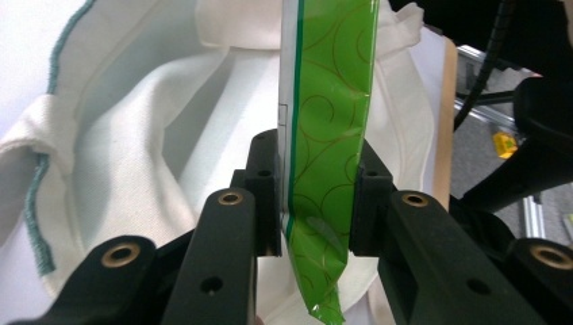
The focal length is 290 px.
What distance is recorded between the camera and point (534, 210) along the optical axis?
1.170 metres

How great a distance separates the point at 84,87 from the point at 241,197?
0.109 meters

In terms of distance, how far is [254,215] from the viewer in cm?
7.3

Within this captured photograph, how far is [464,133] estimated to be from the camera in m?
1.301

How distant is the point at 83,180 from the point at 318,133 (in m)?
0.112

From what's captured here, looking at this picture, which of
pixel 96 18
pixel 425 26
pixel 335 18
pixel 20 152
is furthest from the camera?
pixel 425 26

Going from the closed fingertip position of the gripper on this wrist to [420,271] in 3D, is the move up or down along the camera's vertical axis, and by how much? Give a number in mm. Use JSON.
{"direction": "down", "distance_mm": 20}

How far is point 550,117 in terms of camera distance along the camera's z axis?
32.8cm

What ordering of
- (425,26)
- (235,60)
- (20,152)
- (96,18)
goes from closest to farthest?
(20,152) < (96,18) < (235,60) < (425,26)

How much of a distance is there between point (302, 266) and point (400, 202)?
1.38 inches

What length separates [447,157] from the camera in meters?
0.325

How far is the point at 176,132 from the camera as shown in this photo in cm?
23.9

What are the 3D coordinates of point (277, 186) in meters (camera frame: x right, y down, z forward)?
(-0.003, 0.007, 0.087)

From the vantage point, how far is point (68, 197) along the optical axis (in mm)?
115

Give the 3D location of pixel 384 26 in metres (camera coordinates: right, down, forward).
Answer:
(0.083, -0.116, 0.248)

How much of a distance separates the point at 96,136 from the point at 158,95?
0.141 feet

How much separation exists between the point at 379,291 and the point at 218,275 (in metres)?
0.200

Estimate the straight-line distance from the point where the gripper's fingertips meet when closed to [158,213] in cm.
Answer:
7.8

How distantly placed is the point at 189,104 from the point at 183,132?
2.6cm

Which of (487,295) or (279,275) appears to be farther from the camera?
(279,275)

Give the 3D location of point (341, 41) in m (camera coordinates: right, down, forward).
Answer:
(0.014, -0.031, 0.074)

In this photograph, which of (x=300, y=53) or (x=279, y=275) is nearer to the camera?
(x=300, y=53)

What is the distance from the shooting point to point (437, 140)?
32.4cm

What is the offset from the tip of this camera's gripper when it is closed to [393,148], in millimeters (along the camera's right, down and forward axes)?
(74, -13, 118)

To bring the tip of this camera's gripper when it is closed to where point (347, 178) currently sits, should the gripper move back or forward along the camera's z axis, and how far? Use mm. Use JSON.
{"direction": "back", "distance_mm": 28}

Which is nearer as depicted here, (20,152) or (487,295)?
(487,295)

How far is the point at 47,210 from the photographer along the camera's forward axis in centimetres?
10.1
